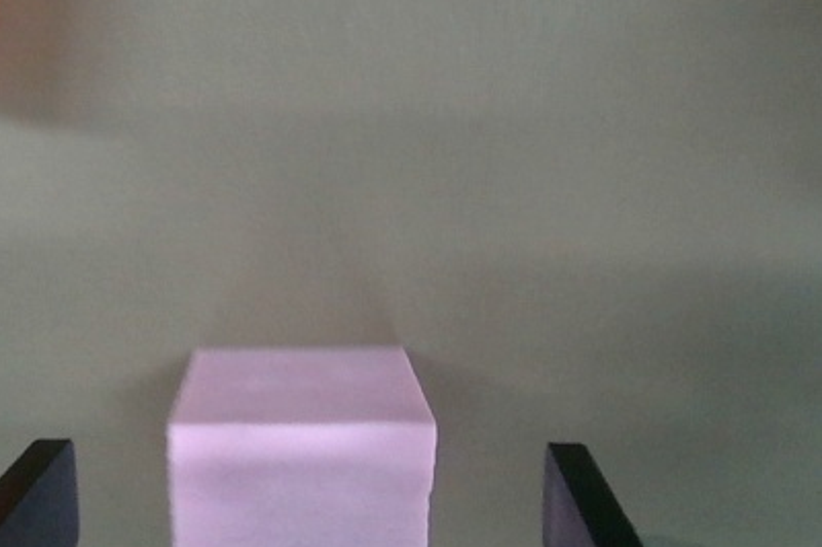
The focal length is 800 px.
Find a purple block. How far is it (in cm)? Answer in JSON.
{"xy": [301, 451], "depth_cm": 18.0}
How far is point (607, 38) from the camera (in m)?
0.24
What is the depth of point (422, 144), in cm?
23.7
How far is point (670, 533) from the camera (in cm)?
25.4
